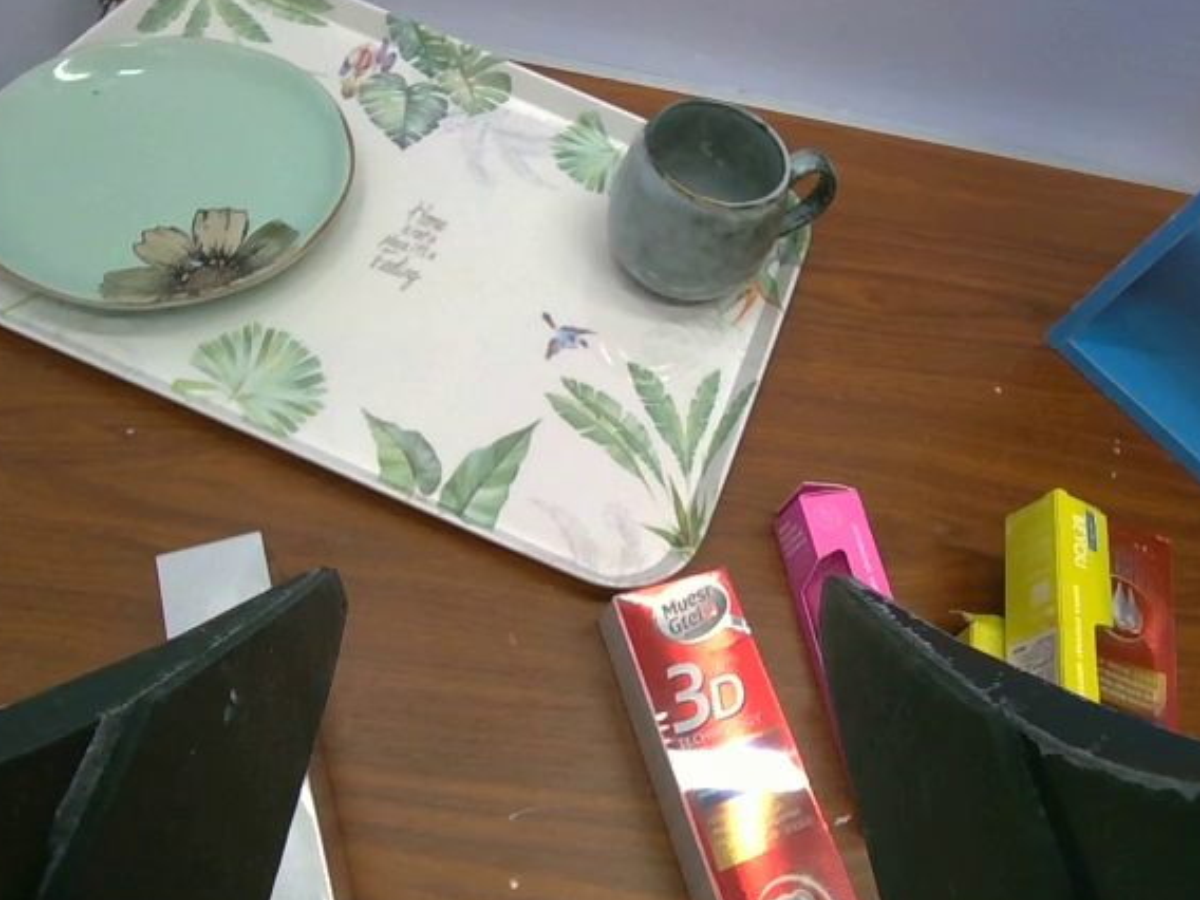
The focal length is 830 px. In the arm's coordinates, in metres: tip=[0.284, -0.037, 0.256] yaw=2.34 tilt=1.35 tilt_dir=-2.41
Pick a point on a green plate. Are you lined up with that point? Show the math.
Green plate: at (157, 174)
Spot straight below the gripper: (506, 781)
Offset right in the image ≈ -0.214 m
Offset up in the image ≈ 0.304 m
Image right, in the arm's axes = (cos(yaw), sin(yaw)) = (cos(2.34), sin(2.34)) = (-0.696, 0.718)
Image up, in the arm's axes = (-sin(yaw), cos(yaw)) = (-0.718, -0.696)
Move = offset right × image right + offset up × image up = -0.214 × (-0.696, 0.718) + 0.304 × (-0.718, -0.696) = (-0.069, -0.365) m
New position = tip + move = (0.284, -0.037) + (-0.069, -0.365) = (0.215, -0.402) m
Length of the move = √((-0.069)² + (-0.365)²) = 0.371 m
Lined up (within 0.02 m)? 0.371 ≥ 0.02, so no
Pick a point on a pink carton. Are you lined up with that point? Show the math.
Pink carton: at (825, 533)
Spot straight below the gripper: (506, 781)
Offset right in the image ≈ 0.145 m
Offset up in the image ≈ 0.111 m
Image right, in the arm's axes = (cos(yaw), sin(yaw)) = (cos(2.34), sin(2.34)) = (-0.696, 0.718)
Image up, in the arm's axes = (-sin(yaw), cos(yaw)) = (-0.718, -0.696)
Move = offset right × image right + offset up × image up = 0.145 × (-0.696, 0.718) + 0.111 × (-0.718, -0.696) = (-0.181, 0.027) m
New position = tip + move = (0.284, -0.037) + (-0.181, 0.027) = (0.103, -0.010) m
Length of the move = √((-0.181)² + 0.027²) = 0.183 m
Lined up (within 0.02 m)? 0.183 ≥ 0.02, so no
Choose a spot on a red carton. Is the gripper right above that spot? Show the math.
Red carton: at (759, 856)
Spot straight below the gripper: (506, 781)
Offset right in the image ≈ 0.100 m
Offset up in the image ≈ -0.032 m
Image right, in the arm's axes = (cos(yaw), sin(yaw)) = (cos(2.34), sin(2.34)) = (-0.696, 0.718)
Image up, in the arm's axes = (-sin(yaw), cos(yaw)) = (-0.718, -0.696)
Move = offset right × image right + offset up × image up = 0.100 × (-0.696, 0.718) + (-0.032) × (-0.718, -0.696) = (-0.047, 0.094) m
New position = tip + move = (0.284, -0.037) + (-0.047, 0.094) = (0.237, 0.057) m
Length of the move = √((-0.047)² + 0.094²) = 0.105 m
Lined up (within 0.02 m)? 0.105 ≥ 0.02, so no
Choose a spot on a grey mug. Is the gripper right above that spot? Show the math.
Grey mug: at (702, 205)
Spot straight below the gripper: (506, 781)
Offset right in the image ≈ 0.075 m
Offset up in the image ≈ 0.259 m
Image right, in the arm's axes = (cos(yaw), sin(yaw)) = (cos(2.34), sin(2.34)) = (-0.696, 0.718)
Image up, in the arm's axes = (-sin(yaw), cos(yaw)) = (-0.718, -0.696)
Move = offset right × image right + offset up × image up = 0.075 × (-0.696, 0.718) + 0.259 × (-0.718, -0.696) = (-0.238, -0.126) m
New position = tip + move = (0.284, -0.037) + (-0.238, -0.126) = (0.046, -0.163) m
Length of the move = √((-0.238)² + (-0.126)²) = 0.269 m
Lined up (within 0.02 m)? 0.269 ≥ 0.02, so no
